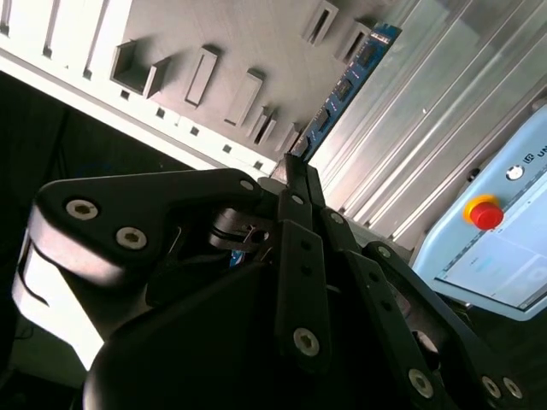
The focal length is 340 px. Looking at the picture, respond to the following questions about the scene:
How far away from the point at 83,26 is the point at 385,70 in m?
0.293

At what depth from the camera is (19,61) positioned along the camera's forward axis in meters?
0.337

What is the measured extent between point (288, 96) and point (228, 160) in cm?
9.9

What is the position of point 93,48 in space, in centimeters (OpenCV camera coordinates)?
(-17.5, -15.1, 32.8)

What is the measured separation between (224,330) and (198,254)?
44 millimetres

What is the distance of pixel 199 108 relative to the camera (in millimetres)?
348

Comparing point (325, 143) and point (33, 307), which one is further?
point (325, 143)

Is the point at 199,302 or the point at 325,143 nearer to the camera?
the point at 199,302

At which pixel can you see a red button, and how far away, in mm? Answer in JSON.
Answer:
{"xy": [487, 213], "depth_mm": 343}

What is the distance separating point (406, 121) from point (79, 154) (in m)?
1.235

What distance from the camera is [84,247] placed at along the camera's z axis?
6.7 centimetres

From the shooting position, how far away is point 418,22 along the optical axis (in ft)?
1.011

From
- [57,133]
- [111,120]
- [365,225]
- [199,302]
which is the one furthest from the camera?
[57,133]

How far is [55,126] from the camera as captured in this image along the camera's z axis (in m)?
1.180

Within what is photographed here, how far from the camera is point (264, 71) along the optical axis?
1.075 ft

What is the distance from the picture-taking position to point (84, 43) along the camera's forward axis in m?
0.326

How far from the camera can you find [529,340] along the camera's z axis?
1.730 m

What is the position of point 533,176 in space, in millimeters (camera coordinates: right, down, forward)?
(268, -26, 343)
